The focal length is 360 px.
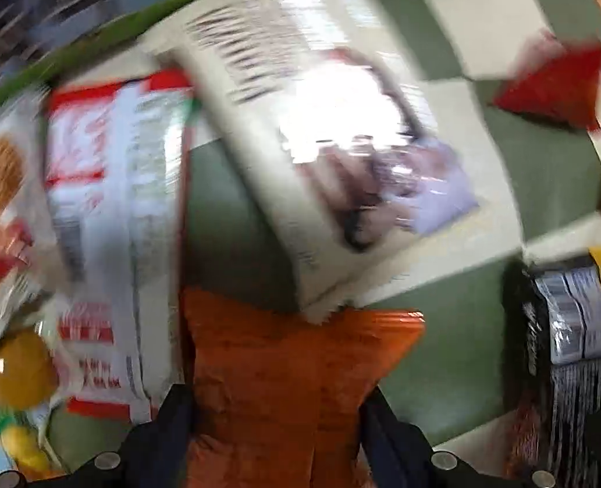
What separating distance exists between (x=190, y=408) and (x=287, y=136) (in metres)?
0.09

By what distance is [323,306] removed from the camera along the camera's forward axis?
0.11m

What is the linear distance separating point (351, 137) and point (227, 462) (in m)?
0.11

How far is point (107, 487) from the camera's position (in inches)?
2.19

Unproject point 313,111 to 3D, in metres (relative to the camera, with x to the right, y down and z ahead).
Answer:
(0.004, -0.040, 0.101)

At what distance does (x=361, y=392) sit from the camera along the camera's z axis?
107 mm

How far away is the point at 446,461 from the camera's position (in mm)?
72

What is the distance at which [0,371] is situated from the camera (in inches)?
3.54

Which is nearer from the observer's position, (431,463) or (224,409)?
(431,463)

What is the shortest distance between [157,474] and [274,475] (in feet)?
0.15

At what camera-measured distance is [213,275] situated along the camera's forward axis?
0.390ft

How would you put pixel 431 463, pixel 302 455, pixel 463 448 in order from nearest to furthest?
pixel 431 463 < pixel 302 455 < pixel 463 448

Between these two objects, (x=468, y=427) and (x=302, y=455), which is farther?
(x=468, y=427)

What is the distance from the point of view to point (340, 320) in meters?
0.12

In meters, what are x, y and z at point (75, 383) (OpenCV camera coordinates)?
(-0.087, 0.052, 0.111)

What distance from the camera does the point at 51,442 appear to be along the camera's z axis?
0.384 ft

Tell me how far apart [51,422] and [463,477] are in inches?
6.38

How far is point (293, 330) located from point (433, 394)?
73 millimetres

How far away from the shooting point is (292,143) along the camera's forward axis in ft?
0.34

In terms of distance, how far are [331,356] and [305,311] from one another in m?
0.02

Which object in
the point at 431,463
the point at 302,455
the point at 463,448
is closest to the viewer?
the point at 431,463

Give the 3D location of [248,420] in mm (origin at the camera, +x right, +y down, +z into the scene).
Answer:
(-16, 55, 102)

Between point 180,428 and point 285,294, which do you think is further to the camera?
point 285,294
